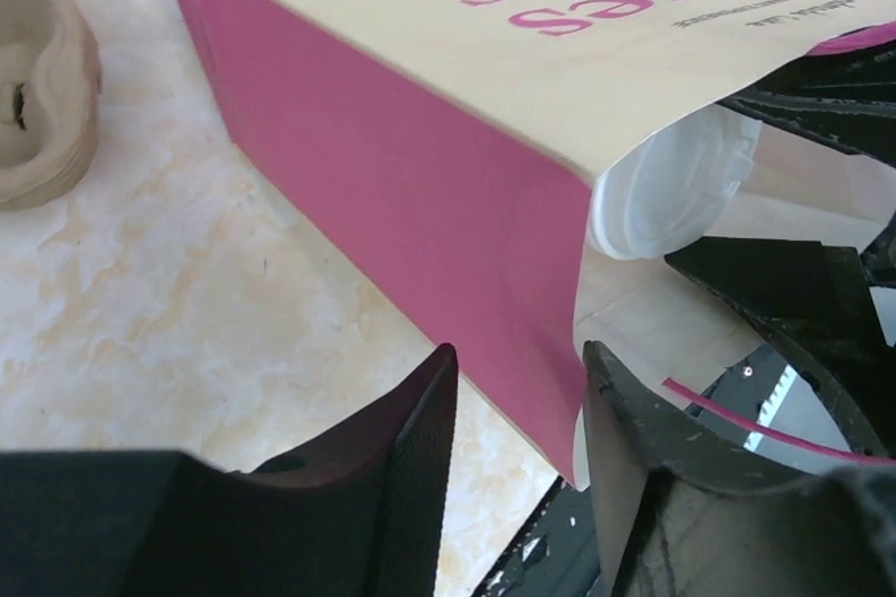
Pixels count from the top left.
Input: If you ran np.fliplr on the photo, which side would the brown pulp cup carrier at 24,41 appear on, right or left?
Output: right
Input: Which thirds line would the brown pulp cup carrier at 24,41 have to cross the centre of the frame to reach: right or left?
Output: right
